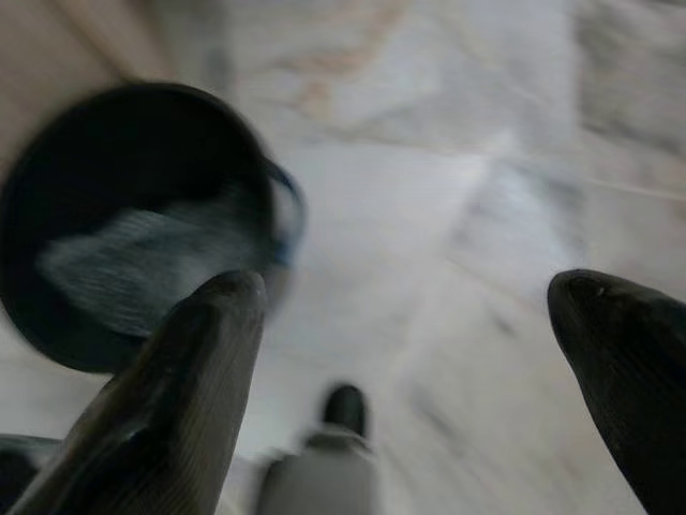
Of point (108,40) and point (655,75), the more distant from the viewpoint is point (655,75).
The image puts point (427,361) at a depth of 637 mm.
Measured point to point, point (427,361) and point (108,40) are 581 mm apart.
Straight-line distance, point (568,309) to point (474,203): 609 mm.
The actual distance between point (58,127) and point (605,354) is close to 525 mm.
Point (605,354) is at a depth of 78 mm.
